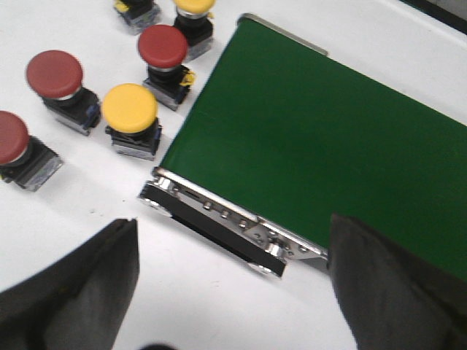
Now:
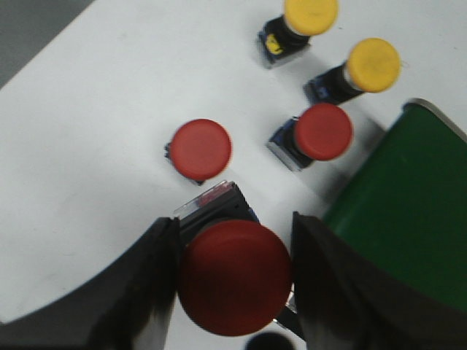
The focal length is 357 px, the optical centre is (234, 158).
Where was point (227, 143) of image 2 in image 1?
[71, 65]
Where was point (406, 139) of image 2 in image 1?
[239, 45]
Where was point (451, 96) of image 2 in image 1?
[303, 32]
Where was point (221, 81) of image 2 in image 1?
[92, 51]
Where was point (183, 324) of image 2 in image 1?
hidden
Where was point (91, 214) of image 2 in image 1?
out of view
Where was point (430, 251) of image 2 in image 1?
[281, 129]
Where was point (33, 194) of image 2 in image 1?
out of view
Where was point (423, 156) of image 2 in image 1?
[256, 55]
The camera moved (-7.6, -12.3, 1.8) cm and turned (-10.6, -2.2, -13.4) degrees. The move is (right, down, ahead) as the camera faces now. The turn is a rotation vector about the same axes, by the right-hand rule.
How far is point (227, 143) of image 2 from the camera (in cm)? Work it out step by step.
Same point in image 1: (71, 65)
Lens distortion: small
Without the rotation = (71, 65) rotated by (10.6, 2.2, 13.4) degrees = (111, -44)
Disparity in y = -44 - 143 = -187 px
Pixels from centre = -44 - 158 = -202 px
Depth = (focal length · move down - pixels from centre · move ahead) / disparity = (357 · (-12.3) - (-202) · 1.8) / (-187) = (-4391.1 - (-363.6)) / (-187) = -4027.5 / (-187) = 21.5 cm
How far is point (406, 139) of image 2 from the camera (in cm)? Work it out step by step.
Same point in image 1: (239, 45)
Lens distortion: small
Without the rotation = (239, 45) rotated by (10.6, 2.2, 13.4) degrees = (290, -27)
Disparity in y = -27 - 139 = -166 px
Pixels from centre = -27 - 158 = -185 px
Depth = (focal length · move down - pixels from centre · move ahead) / disparity = (357 · (-12.3) - (-185) · 1.8) / (-166) = (-4391.1 - (-333)) / (-166) = -4058.1 / (-166) = 24.4 cm
